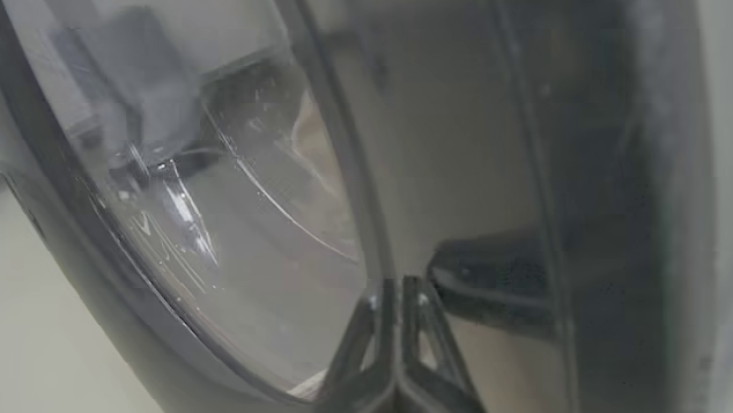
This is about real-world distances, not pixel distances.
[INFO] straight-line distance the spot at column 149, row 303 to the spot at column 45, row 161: 4.4 in.
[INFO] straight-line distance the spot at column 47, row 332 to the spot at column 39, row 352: 1.4 in.
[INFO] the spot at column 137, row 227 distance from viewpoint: 15.0 in.
